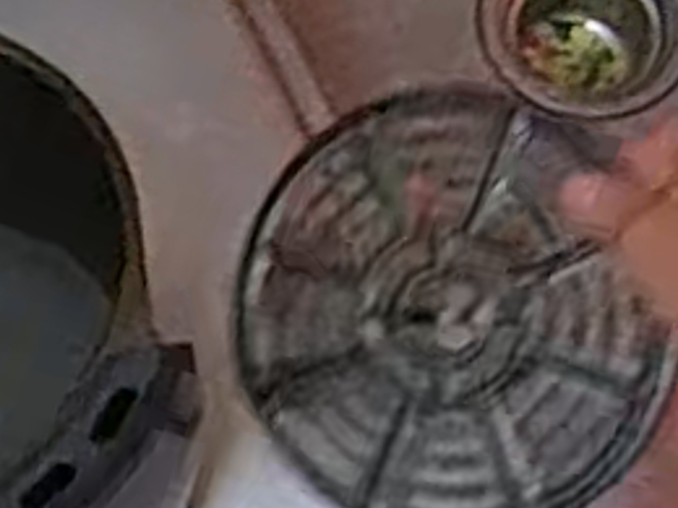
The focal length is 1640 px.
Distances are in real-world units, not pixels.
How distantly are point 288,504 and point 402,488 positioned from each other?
0.124 feet

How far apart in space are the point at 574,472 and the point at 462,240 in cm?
8.1

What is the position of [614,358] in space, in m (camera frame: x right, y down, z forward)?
(0.084, 0.032, 0.509)

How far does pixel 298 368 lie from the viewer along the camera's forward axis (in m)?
0.541

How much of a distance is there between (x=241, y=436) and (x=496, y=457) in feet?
0.272

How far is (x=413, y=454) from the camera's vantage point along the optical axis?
1.742ft

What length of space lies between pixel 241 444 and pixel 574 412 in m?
0.108

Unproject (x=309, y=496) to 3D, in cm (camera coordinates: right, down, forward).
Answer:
(-1.0, 8.0, 53.8)

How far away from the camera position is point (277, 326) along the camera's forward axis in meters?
0.545

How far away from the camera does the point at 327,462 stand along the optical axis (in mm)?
537

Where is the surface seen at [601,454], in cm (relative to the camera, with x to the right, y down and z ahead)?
(8.1, 6.2, 51.2)

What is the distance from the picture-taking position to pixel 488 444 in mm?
523

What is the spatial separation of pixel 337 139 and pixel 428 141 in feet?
0.105

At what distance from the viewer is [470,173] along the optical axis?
524 mm

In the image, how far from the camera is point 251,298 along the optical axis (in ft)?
1.797

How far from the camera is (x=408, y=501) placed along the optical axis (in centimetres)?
53.4

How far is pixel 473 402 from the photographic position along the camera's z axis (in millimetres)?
524

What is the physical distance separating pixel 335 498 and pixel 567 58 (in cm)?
44.3
